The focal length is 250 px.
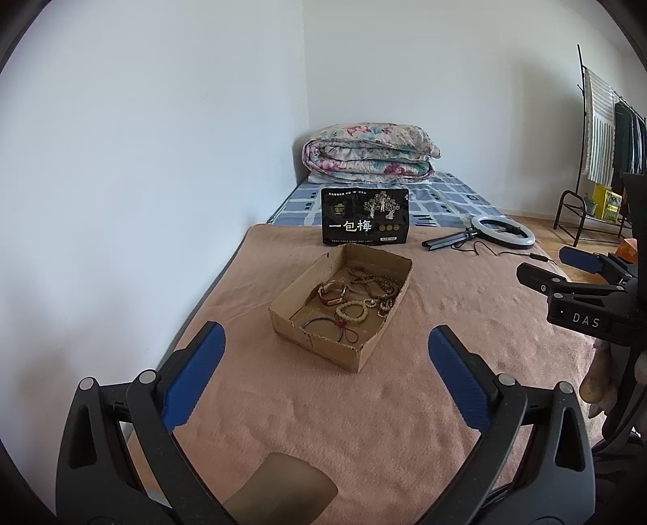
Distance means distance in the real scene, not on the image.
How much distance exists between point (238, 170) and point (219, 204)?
14.2 centimetres

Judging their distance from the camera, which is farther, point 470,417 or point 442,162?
point 442,162

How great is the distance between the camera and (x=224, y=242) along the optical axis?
604 mm

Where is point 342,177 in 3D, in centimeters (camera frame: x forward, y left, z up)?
(126.6, -9.5, 40.9)

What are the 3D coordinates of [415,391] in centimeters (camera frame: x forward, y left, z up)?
(29.6, -12.7, -19.2)

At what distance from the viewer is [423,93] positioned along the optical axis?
135.4cm

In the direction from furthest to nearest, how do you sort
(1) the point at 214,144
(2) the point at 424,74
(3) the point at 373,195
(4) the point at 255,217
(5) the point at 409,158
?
(2) the point at 424,74 > (5) the point at 409,158 > (4) the point at 255,217 > (3) the point at 373,195 > (1) the point at 214,144

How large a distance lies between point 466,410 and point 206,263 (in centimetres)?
55.8

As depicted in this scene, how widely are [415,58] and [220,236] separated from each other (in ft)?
5.557

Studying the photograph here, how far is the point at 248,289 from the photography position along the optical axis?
1.693ft

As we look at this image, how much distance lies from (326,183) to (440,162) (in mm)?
934

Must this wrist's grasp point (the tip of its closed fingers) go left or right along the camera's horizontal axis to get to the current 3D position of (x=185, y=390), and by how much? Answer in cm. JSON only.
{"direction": "left", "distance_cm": 5.3}

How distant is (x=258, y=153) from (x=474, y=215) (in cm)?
85.4

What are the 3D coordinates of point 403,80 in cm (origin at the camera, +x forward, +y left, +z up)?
(132.7, -53.5, 118.7)

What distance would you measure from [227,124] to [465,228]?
79.1 cm

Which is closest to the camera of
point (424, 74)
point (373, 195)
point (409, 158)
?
point (373, 195)

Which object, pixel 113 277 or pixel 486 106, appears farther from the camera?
pixel 486 106

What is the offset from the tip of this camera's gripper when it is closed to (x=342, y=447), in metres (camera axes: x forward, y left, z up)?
(0.106, -0.022, -0.199)

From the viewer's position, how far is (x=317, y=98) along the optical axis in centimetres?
146.7

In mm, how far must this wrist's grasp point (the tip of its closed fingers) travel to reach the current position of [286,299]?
299

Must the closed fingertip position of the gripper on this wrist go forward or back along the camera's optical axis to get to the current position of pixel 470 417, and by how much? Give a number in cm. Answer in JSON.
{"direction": "back", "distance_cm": 6.4}

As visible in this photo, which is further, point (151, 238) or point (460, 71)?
point (460, 71)

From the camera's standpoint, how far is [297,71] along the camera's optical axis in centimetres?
114.6

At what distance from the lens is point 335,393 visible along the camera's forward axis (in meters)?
0.306

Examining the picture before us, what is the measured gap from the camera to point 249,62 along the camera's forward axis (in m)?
0.600

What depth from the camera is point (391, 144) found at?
113.9 cm

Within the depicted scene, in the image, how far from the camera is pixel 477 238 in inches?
26.47
